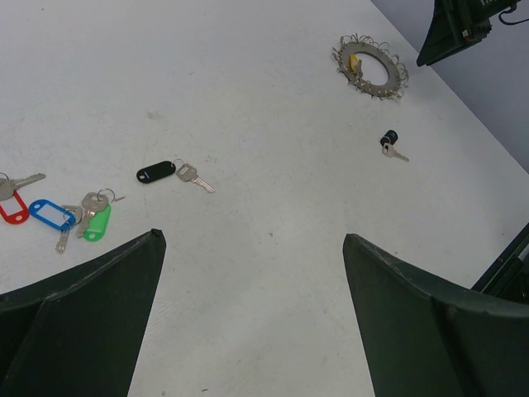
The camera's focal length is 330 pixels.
[request] Suppose the black tag at (162, 169) leans over sideways onto the blue-tagged key at (46, 211). Which side of the black tag at (162, 169) should be propped, right or left, camera's view?
A: right
B: left
[reply] B
[request] After exchanging the two side halves of this picture, would the right half contain the blue-tagged key at (46, 211)?
A: yes
B: no
[reply] A
[request] To line the red tag at (19, 217) up vertically with the black tag at (162, 169) in the picture, must the red tag at (19, 217) slide to the left?
A: no
B: yes
[reply] A
[request] When listing objects in order starting from the image's left edge, does the red tag at (19, 217) come after or before the gripper?
A: before
B: after
[reply] A
